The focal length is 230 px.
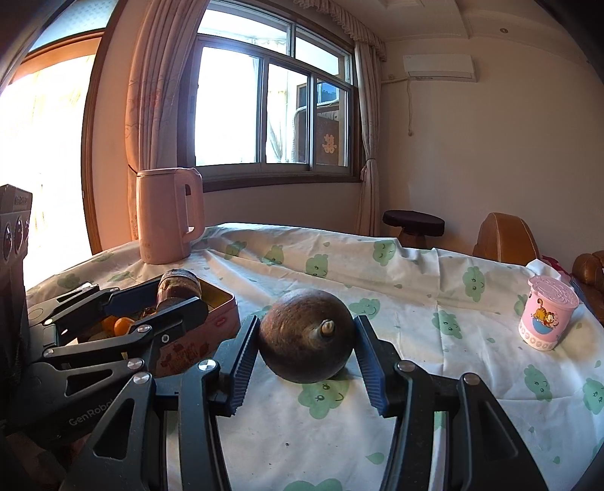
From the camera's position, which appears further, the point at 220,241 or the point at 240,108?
the point at 240,108

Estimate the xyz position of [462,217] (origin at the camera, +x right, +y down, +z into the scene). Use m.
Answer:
(1.580, -0.431, 1.907)

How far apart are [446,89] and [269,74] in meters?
1.773

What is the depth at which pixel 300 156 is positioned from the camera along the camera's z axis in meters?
1.807

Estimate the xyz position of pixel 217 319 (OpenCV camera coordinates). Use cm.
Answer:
(-9.6, 6.5, 23.8)

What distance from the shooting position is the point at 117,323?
0.694 feet

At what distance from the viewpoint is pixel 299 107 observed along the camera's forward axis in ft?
5.365

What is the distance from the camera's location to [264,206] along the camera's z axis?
152.9cm

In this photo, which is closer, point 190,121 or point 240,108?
point 190,121

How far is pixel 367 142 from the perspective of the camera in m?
2.051

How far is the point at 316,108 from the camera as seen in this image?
1.674 metres

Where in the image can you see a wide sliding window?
[272, 110]

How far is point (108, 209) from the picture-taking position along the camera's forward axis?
807 mm

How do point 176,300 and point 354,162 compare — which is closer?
point 176,300

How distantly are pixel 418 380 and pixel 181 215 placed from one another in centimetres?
53.3

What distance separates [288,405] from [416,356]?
0.494 feet

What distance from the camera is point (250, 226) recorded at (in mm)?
529

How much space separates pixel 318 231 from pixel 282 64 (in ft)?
5.535
